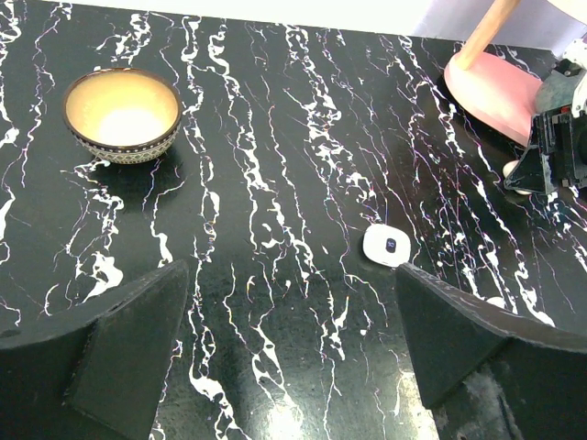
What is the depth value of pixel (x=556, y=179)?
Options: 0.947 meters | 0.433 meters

0.433 meters

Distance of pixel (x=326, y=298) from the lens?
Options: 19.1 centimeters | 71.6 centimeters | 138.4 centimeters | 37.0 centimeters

37.0 centimeters

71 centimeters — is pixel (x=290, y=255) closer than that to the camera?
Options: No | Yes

Yes

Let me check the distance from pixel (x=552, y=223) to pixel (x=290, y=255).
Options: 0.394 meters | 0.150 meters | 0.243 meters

0.394 meters

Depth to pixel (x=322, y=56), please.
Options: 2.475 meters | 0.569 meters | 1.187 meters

0.569 meters

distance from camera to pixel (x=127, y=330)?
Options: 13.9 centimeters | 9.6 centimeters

9.6 centimeters

